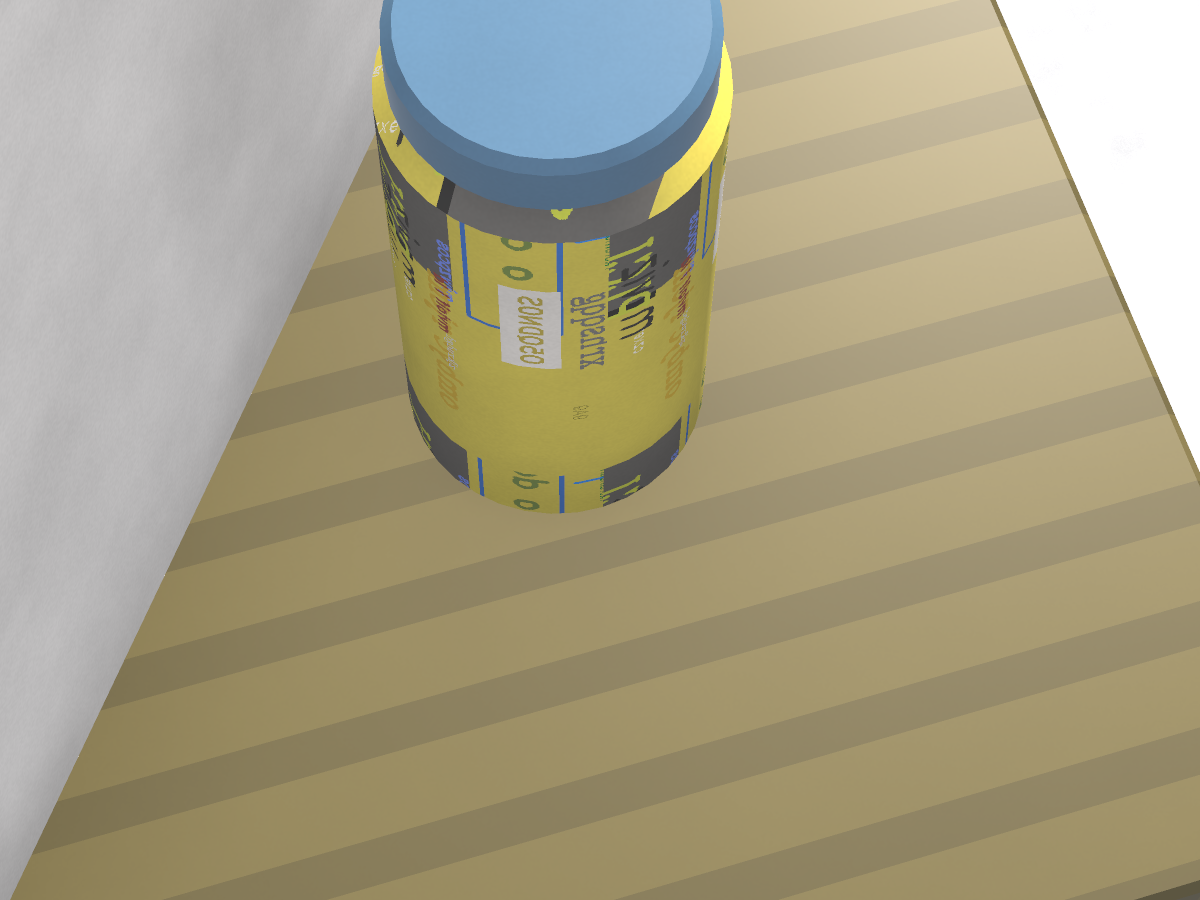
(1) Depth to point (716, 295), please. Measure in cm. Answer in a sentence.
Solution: Judging by eye, point (716, 295) is 58.7 centimetres from the camera.
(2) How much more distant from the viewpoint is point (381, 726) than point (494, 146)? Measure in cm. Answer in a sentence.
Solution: Relative to point (494, 146), point (381, 726) is further back by 10.6 centimetres.
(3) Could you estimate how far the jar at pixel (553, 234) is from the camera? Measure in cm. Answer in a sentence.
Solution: The jar at pixel (553, 234) appears at a camera distance of 45.5 centimetres.
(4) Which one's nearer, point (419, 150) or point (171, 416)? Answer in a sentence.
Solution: In this photo, of point (419, 150) and point (171, 416), the one closer to the camera is point (419, 150).
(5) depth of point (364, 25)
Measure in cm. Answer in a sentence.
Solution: Point (364, 25) sits 56.7 centimetres from the camera.
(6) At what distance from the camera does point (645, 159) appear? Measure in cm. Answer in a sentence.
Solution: From the viewpoint of this photo, point (645, 159) is 44.4 centimetres away.
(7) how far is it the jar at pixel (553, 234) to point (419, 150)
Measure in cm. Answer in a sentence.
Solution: The estimated distance from point (419, 150) to the jar at pixel (553, 234) is 2.6 centimetres.
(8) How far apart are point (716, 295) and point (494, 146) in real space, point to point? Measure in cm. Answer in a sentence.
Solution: The distance of point (716, 295) from point (494, 146) is about 15.5 centimetres.
